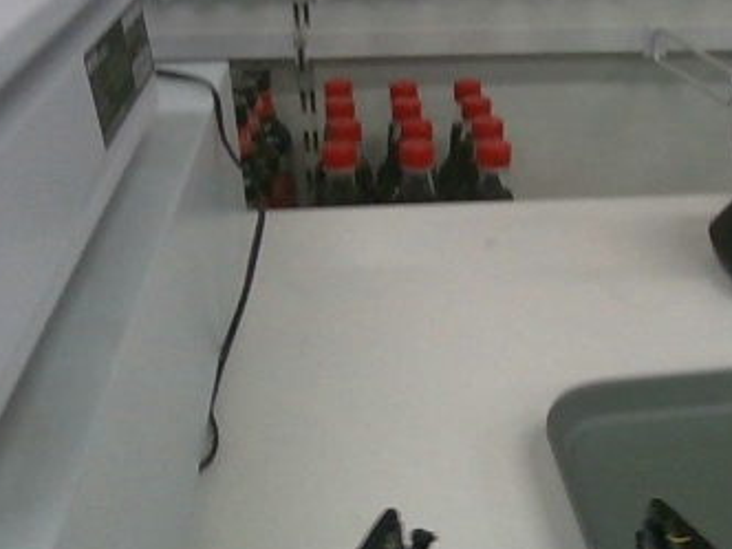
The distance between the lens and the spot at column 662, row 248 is 55.5 cm.
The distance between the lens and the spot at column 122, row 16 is 35.5 cm.
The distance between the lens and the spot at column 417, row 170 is 82.5 cm.
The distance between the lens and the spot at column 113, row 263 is 30.8 cm.
